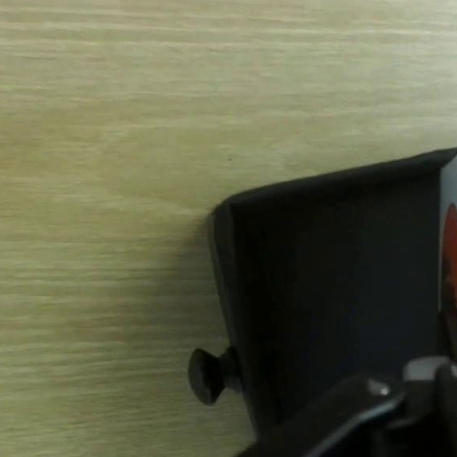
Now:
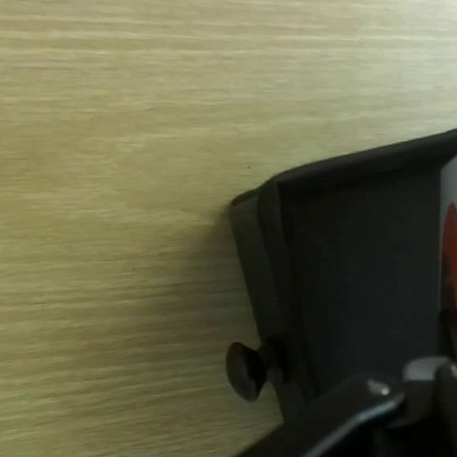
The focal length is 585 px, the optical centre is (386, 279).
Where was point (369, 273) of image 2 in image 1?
[345, 270]
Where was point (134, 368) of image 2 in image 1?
[108, 345]
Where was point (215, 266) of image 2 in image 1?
[191, 254]
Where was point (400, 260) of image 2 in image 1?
[379, 259]
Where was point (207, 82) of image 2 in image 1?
[193, 74]
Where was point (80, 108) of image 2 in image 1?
[67, 96]
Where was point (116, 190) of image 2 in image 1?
[98, 176]
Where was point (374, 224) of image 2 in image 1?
[354, 221]
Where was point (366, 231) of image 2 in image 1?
[345, 228]
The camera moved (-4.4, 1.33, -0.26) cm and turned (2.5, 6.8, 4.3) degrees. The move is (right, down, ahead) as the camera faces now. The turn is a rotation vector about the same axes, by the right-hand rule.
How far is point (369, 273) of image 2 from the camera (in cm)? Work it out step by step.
Match in image 1: (345, 270)
Lens distortion: small
Without the rotation = (345, 270) rotated by (-2.5, -6.8, -4.3) degrees = (275, 301)
Disparity in x = 275 - 369 = -94 px
Pixels from centre = 275 - 386 = -111 px
Depth = (focal length * move right - pixels from centre * move ahead) / disparity = (585 * (-4.4) - (-111) * (-0.26)) / (-94) = (-2574 - 28.86) / (-94) = -2602.86 / (-94) = 27.7 cm
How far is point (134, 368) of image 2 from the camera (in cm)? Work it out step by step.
Match in image 1: (108, 345)
Lens distortion: small
Without the rotation = (108, 345) rotated by (-2.5, -6.8, -4.3) degrees = (22, 401)
Disparity in x = 22 - 134 = -112 px
Pixels from centre = 22 - 386 = -364 px
Depth = (focal length * move right - pixels from centre * move ahead) / disparity = (585 * (-4.4) - (-364) * (-0.26)) / (-112) = (-2574 - 94.64) / (-112) = -2668.64 / (-112) = 23.8 cm
